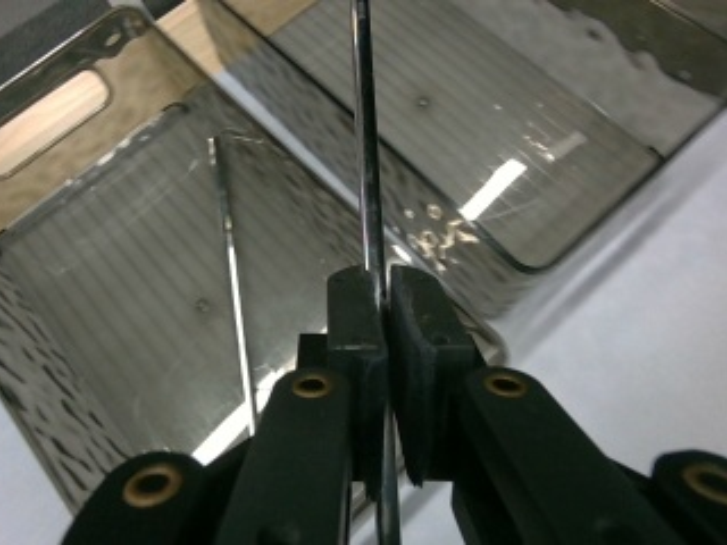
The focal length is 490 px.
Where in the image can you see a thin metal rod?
[364, 148]

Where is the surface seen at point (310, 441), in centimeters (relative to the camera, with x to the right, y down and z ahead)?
(-0.7, 2.1, 6.0)

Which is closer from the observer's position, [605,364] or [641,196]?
[605,364]

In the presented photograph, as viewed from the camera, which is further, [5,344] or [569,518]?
[5,344]

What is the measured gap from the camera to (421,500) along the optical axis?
23.5 centimetres

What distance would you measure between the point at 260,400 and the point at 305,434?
0.655 ft

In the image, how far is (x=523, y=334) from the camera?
0.863ft

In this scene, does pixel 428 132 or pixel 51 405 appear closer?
pixel 51 405

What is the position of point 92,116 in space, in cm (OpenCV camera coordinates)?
(-16.5, -9.5, 29.0)

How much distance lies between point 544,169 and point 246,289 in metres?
0.187

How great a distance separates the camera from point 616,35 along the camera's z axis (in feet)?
0.886

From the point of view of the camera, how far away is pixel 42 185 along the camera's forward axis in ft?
0.959

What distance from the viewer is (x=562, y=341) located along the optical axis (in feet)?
0.857

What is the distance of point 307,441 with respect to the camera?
2.37 inches

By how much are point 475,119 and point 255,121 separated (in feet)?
0.483

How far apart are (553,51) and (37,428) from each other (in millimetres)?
336

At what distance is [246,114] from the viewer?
231 millimetres

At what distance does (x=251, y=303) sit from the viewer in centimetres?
26.9
